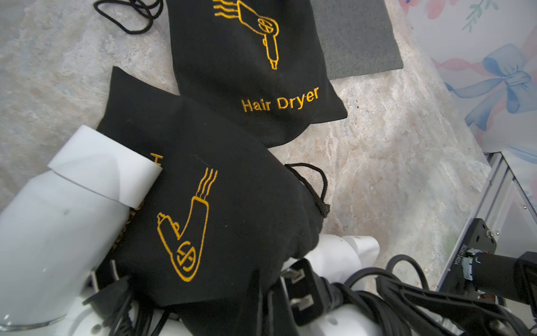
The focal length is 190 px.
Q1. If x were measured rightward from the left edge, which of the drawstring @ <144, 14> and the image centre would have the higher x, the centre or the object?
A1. the centre

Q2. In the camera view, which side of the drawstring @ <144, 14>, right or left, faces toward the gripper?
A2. right

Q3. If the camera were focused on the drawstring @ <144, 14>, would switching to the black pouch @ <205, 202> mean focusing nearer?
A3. yes

